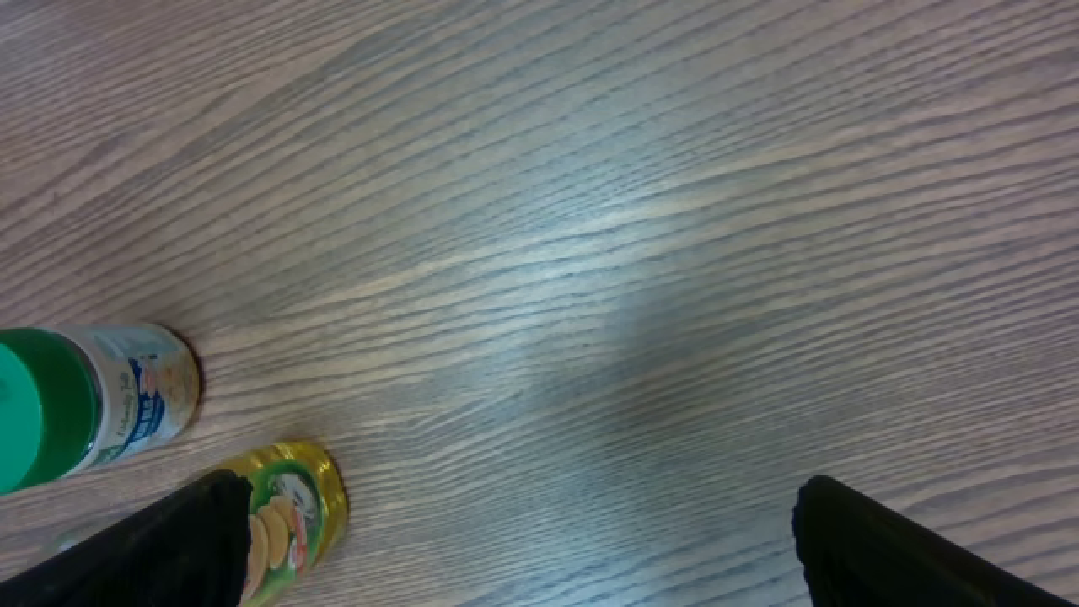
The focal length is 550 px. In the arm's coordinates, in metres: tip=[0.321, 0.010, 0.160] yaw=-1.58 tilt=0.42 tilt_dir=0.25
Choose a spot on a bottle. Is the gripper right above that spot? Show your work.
Bottle: pixel (98, 381)
Where the gripper would land: (576, 366)
Gap right in the image ≈ -0.199 m
Gap up in the image ≈ -0.004 m
Image right, in the arm's axes = (cos(yaw), sin(yaw)) = (cos(-1.58), sin(-1.58)) = (-0.009, -1.000)
Image up, in the arm's axes = (-sin(yaw), cos(yaw)) = (1.000, -0.009)
Move = gap right × image right + gap up × image up = -0.199 × (-0.009, -1.000) + (-0.004) × (1.000, -0.009) = (-0.002, 0.199) m
Goal = tip + move = (0.321, 0.010) + (-0.002, 0.199) = (0.319, 0.209) m
Length of the move = √((-0.002)² + 0.199²) = 0.199 m
Lined up (within 0.02 m)? 0.199 ≥ 0.02, so no
